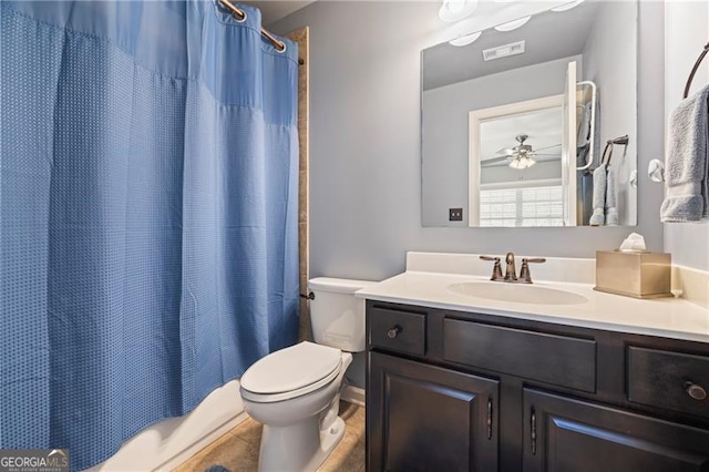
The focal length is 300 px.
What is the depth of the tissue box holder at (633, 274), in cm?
96.8
